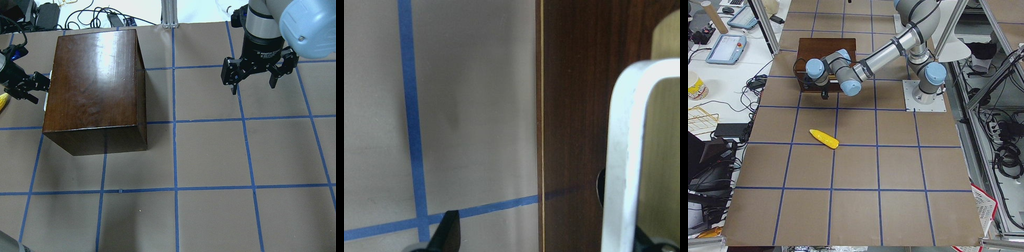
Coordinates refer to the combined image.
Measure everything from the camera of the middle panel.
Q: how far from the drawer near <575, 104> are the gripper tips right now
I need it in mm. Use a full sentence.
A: The separation between the fingertips and the drawer near <575, 104> measures 89 mm.
